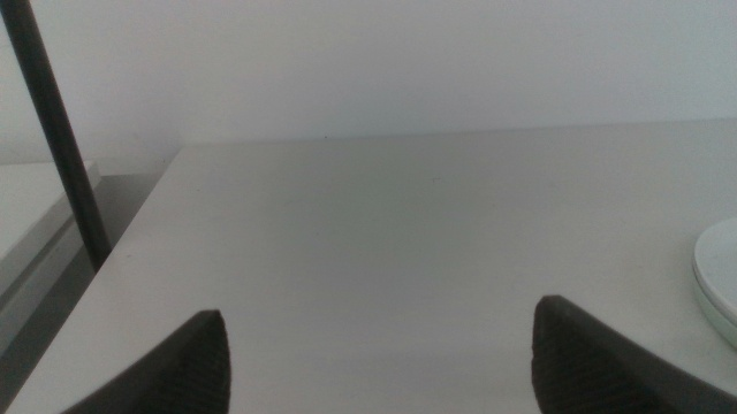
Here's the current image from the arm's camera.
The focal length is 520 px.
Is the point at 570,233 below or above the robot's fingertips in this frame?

above

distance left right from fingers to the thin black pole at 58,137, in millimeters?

236 left

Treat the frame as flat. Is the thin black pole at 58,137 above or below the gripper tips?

above

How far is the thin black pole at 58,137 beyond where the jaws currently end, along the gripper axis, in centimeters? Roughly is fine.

29

